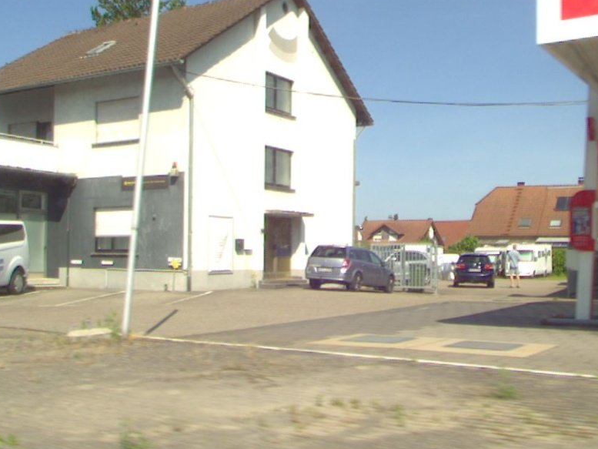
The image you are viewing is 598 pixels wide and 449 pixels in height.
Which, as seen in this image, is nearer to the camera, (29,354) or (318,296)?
(29,354)

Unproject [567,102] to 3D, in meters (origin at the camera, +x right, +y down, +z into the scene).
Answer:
(6.99, -3.04, 19.54)

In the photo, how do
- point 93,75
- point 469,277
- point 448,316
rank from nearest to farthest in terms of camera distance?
point 448,316
point 93,75
point 469,277

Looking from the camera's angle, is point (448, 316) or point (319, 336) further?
point (448, 316)

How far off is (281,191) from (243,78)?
4000 mm

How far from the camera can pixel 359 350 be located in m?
9.62

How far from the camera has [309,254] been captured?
27833mm

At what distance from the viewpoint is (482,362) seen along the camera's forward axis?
8596 millimetres

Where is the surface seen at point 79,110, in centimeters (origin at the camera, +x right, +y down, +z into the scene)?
(-722, -359, 2507)

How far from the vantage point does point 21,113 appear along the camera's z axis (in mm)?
28712

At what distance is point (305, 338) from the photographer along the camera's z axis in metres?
11.1

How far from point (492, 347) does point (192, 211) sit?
13975mm

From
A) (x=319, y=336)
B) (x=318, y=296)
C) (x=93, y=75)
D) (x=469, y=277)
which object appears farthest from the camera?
(x=469, y=277)

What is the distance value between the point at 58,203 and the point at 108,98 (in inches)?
151

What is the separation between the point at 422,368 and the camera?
7373 millimetres

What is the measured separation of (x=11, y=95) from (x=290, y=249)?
12226 millimetres

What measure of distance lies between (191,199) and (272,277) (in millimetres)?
4967

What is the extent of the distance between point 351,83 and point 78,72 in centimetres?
1057

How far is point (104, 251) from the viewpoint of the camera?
24.2 m

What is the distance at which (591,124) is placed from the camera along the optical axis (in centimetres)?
1348

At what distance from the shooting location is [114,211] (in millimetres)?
24065

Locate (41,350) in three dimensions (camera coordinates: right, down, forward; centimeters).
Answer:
(-309, 145, 912)

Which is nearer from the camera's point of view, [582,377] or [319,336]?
[582,377]
